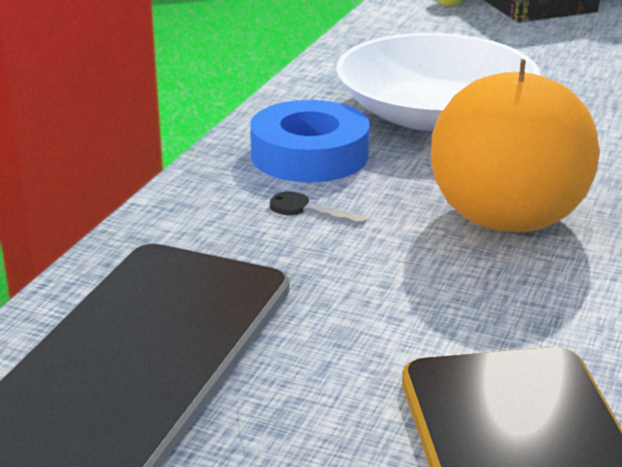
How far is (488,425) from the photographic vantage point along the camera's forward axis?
417 mm

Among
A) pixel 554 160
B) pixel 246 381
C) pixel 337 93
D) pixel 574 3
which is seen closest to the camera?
pixel 246 381

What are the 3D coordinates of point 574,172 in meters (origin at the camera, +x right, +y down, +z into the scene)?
(0.119, -0.027, 0.518)

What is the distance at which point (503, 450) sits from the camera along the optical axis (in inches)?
15.96

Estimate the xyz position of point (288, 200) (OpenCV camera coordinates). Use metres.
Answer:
(-0.011, -0.016, 0.576)

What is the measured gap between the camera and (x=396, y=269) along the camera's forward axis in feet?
1.724

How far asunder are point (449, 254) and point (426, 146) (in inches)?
4.56

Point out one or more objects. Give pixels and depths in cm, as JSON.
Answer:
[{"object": "bowl", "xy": [421, 73], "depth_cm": 70.7}]

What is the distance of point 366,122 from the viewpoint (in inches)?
24.40

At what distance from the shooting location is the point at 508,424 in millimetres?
418

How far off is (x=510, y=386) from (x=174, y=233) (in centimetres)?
19.2

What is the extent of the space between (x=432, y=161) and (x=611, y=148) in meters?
0.142

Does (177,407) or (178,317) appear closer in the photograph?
(177,407)

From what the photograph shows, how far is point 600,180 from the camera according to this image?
1.978ft

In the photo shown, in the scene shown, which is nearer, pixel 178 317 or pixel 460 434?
pixel 460 434

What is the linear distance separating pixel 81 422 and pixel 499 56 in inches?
15.07

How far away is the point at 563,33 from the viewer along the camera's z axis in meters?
0.793

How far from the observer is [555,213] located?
528mm
